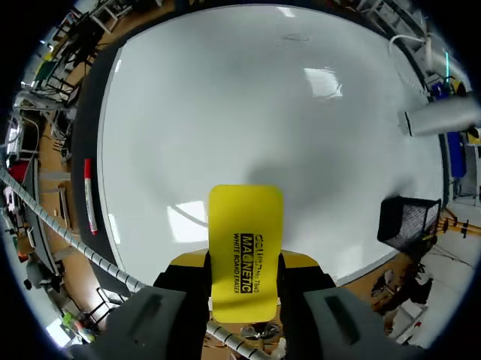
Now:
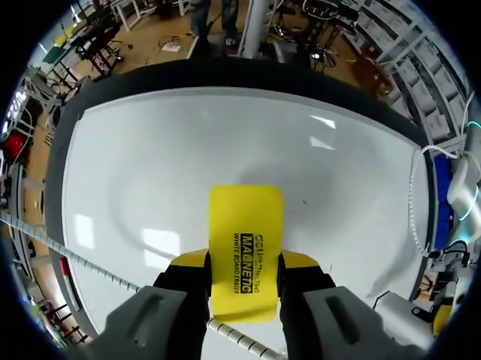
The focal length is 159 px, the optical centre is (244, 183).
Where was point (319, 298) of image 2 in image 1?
on the gripper
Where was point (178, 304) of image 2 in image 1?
on the gripper
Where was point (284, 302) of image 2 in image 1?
on the gripper
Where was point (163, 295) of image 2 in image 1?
on the gripper
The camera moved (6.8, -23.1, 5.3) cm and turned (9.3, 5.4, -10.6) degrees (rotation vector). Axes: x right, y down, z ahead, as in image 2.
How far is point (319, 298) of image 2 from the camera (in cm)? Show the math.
Same point in image 1: it moves with the camera, so can't triangulate
Depth by eye ≈ 4.8 cm
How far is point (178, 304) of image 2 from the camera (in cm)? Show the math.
Same point in image 1: it moves with the camera, so can't triangulate
Depth by eye ≈ 4.5 cm
